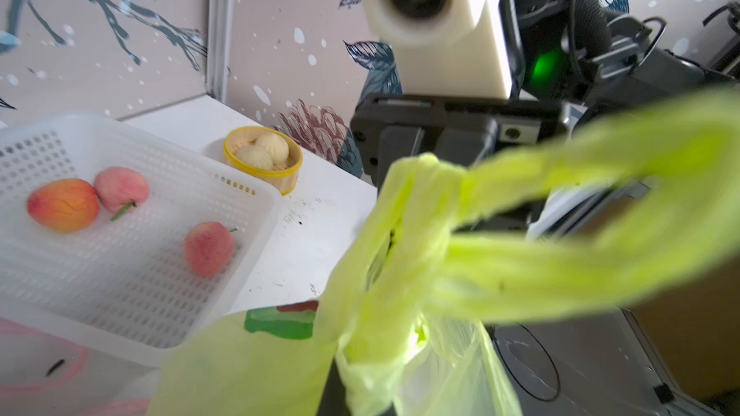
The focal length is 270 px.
> gripper has to go right for the reddish peach at pixel (120, 184)? Answer yes or no.
No
> What is the projected distance from the fingertips to the reddish peach at pixel (120, 184) along the approach direction? Tell me briefly.
29.1 centimeters more.
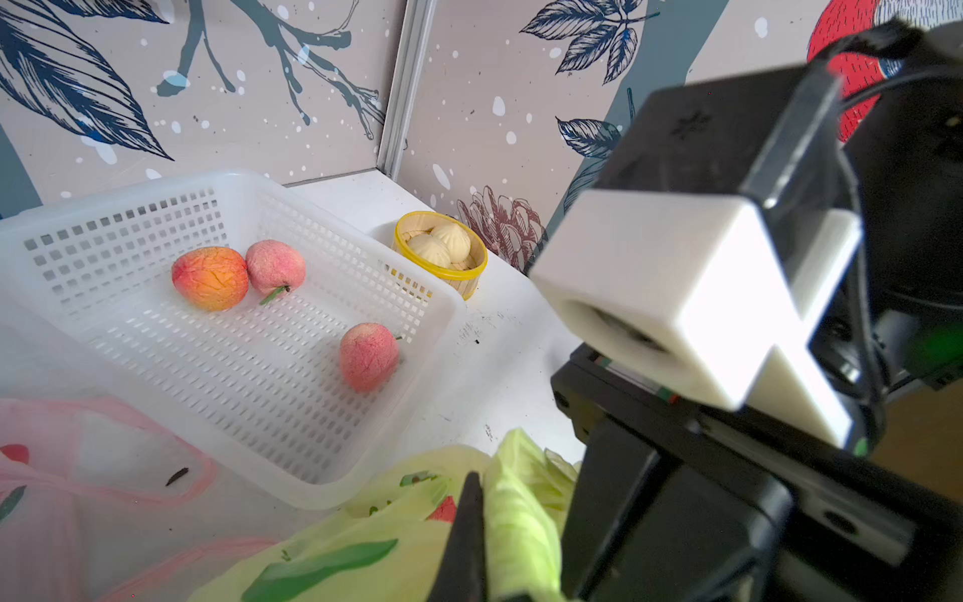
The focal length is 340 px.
> gripper has to go right for the peach at pixel (208, 272)? Answer yes or no.
No
> What is the projected distance from the fingertips to the peach at pixel (208, 272) along the approach direction? Tell me briefly.
26.3 centimeters more.
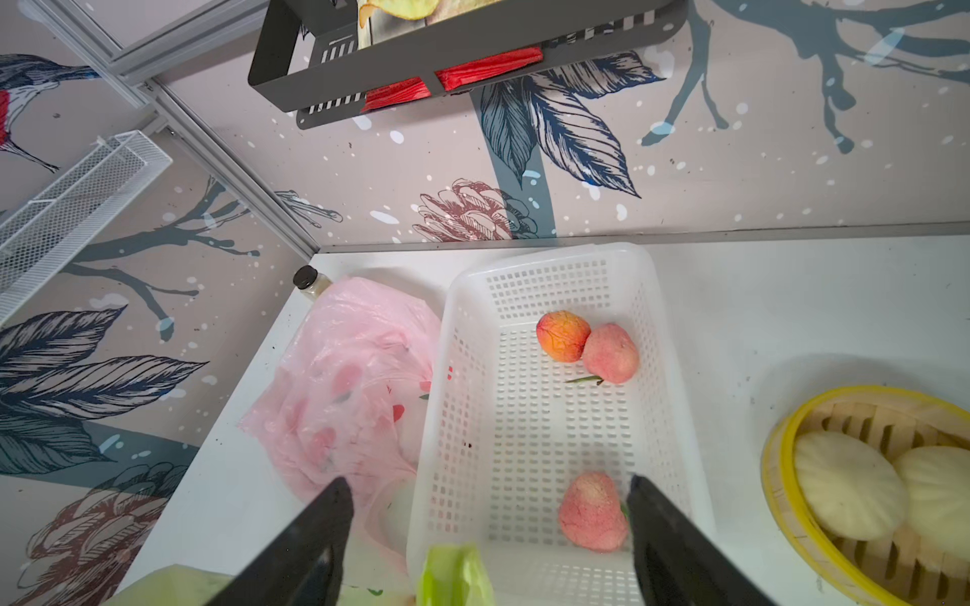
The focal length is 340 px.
> gripper has to go right for the white perforated plastic basket at pixel (520, 430)? Answer yes or no.
Yes
> What is the projected distance from the fingertips to the wrinkled orange-red peach at pixel (594, 524) along the approach direction? Tell me briefly.
13.4 centimeters more.
